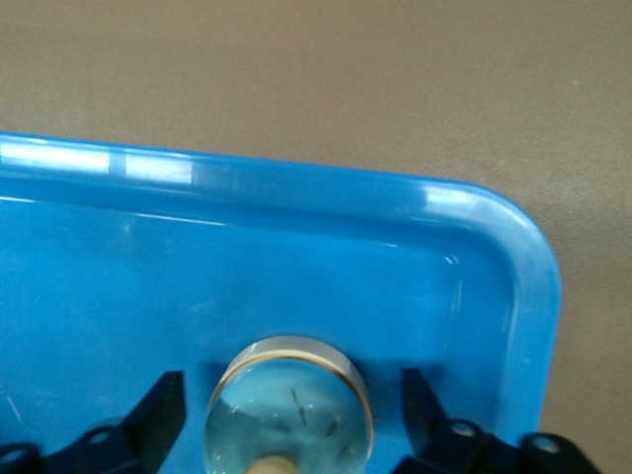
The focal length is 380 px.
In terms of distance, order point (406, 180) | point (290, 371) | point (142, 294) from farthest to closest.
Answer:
point (142, 294) → point (290, 371) → point (406, 180)

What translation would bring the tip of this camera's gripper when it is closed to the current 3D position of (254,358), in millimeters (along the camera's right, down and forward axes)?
(-13, -15, -21)

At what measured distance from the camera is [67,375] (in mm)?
163

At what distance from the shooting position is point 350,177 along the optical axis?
115 mm

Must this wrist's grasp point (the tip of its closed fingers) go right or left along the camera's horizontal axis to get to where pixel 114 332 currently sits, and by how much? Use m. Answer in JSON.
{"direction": "left", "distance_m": 0.075}

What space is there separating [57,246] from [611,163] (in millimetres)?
219

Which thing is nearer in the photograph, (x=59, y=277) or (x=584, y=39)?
(x=584, y=39)

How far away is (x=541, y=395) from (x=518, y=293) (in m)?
0.03

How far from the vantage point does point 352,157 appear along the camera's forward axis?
0.480 feet

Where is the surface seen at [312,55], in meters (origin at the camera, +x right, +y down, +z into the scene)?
(-0.002, -0.069, 0.143)

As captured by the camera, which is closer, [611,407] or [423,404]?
[423,404]

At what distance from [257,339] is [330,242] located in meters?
0.05

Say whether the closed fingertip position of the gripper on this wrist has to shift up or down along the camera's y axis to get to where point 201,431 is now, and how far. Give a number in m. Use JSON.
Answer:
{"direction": "down", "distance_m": 0.022}

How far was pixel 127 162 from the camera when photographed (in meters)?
0.12

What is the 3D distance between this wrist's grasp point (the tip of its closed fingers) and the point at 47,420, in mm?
110

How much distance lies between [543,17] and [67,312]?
0.22 m

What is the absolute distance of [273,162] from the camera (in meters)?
0.12

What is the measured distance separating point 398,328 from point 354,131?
7.8cm

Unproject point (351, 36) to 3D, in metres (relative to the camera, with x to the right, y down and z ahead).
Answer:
(0.012, -0.076, 0.142)

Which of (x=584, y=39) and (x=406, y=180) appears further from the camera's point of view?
(x=584, y=39)

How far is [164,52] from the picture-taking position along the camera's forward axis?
0.484 ft

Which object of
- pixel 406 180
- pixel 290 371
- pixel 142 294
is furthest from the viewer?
pixel 142 294

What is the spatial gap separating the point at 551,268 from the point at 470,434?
53 mm

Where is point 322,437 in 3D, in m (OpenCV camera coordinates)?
(0.001, 0.065, 0.124)

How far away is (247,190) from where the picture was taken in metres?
0.12

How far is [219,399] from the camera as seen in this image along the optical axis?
13.4 centimetres

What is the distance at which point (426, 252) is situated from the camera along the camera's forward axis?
0.14 m
